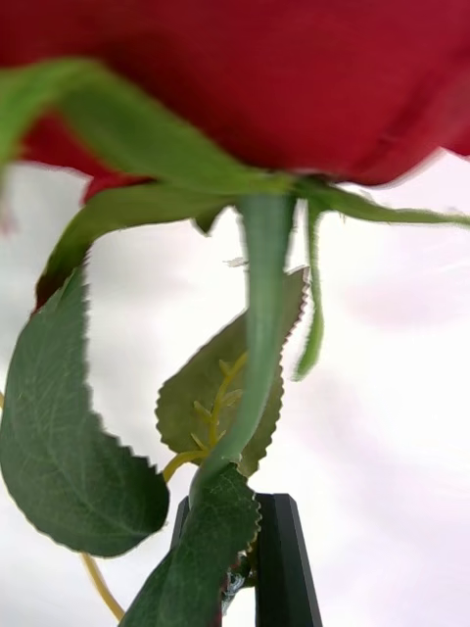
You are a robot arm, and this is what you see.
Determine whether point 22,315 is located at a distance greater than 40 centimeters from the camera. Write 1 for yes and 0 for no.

0

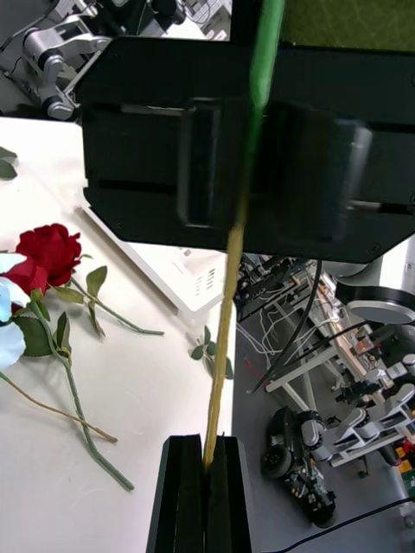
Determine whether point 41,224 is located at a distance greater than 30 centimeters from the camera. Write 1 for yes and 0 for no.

1

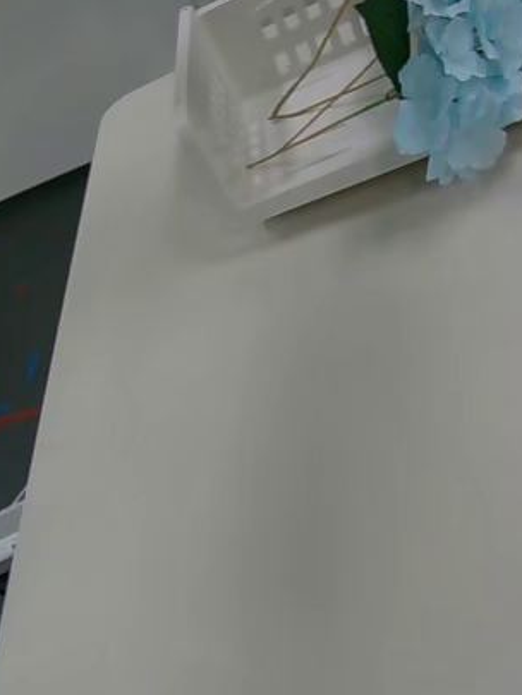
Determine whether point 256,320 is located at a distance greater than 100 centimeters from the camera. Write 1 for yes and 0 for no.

0

